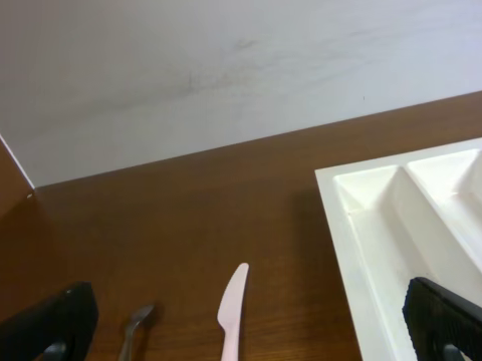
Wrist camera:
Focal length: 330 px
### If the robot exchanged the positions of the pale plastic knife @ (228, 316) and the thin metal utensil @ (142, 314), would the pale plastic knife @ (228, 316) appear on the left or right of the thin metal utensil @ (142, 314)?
left

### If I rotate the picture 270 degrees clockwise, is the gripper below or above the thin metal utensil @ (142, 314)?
above

